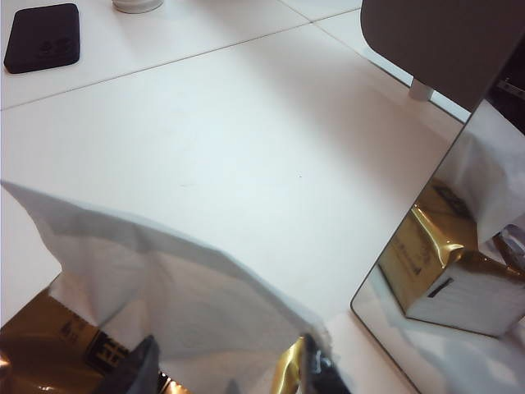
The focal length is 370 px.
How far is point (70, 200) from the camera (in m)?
0.302
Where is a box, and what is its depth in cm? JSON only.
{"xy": [34, 345], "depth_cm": 16.5}
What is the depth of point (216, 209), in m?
0.296
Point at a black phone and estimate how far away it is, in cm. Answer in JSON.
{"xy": [40, 37], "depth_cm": 45.9}
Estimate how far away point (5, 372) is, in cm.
16.0
